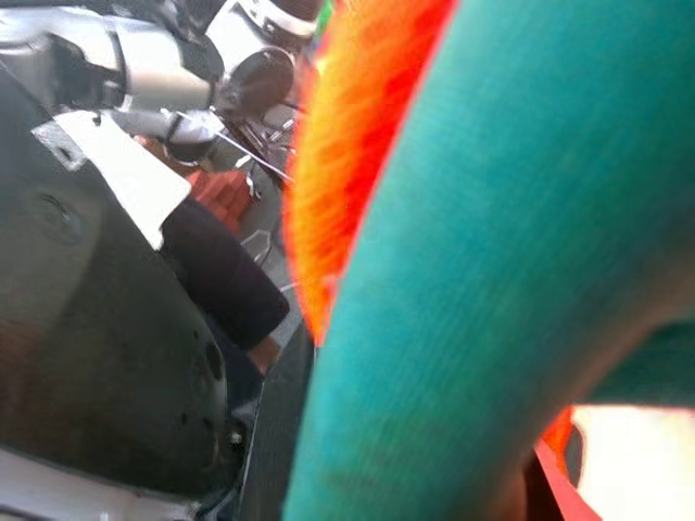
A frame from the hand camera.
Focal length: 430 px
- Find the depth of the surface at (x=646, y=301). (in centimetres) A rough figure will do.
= 6
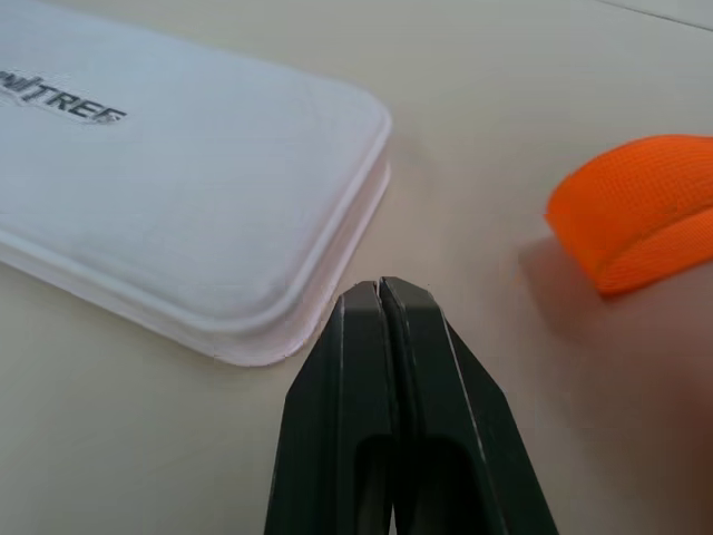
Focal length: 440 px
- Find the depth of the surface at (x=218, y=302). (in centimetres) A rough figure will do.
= 10
